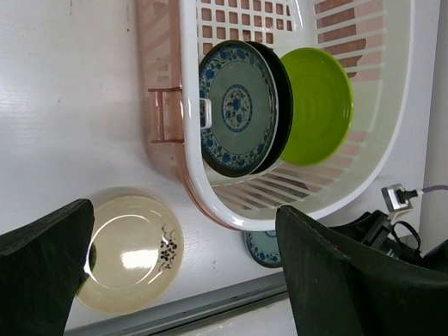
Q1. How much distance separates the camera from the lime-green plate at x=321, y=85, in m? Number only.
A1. 0.418

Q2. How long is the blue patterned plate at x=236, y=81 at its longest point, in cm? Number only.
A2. 14.4

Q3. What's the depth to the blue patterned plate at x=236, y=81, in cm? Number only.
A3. 37.2

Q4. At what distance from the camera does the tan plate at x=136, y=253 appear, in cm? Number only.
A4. 43.6

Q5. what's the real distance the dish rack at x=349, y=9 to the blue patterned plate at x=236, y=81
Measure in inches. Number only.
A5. 9.2

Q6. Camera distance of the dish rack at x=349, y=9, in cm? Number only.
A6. 46.8

